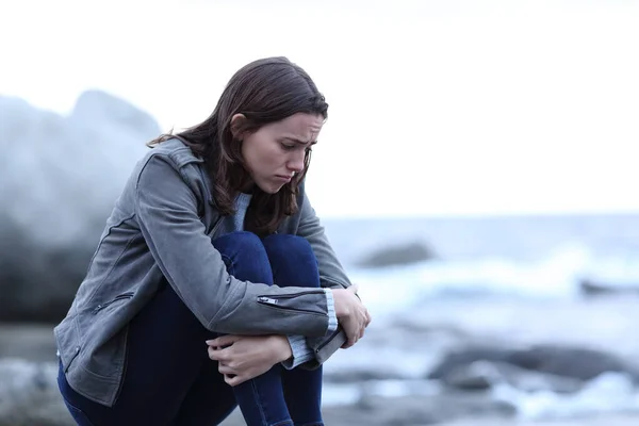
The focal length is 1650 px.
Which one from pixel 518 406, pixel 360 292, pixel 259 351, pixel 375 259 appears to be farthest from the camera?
pixel 375 259

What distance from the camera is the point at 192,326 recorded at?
2.99m

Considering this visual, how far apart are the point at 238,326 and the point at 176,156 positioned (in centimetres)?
36

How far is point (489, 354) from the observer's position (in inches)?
449

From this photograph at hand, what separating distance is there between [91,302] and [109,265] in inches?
3.0

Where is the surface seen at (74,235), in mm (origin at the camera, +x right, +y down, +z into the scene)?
(-1102, 103, 7414)

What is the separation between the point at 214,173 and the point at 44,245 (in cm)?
437

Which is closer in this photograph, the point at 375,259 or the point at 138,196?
the point at 138,196

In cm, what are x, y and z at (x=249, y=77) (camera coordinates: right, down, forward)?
(-13, -25, 305)

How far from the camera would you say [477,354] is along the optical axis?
11291mm

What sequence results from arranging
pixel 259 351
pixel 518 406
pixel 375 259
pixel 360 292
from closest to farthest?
pixel 259 351 < pixel 518 406 < pixel 360 292 < pixel 375 259

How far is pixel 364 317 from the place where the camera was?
327cm

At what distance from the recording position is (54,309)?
745 cm

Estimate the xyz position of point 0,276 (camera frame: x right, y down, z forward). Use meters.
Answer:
(-1.42, 0.28, 7.33)

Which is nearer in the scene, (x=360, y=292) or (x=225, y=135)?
(x=225, y=135)

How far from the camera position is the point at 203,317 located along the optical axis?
111 inches

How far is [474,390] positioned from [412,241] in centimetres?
2079

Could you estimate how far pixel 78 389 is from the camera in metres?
2.99

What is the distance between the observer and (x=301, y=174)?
11.0 ft

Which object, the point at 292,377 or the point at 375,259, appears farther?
the point at 375,259

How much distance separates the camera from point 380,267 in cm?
2564

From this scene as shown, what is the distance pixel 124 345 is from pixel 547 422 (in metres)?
4.81

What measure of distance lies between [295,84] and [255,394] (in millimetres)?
573
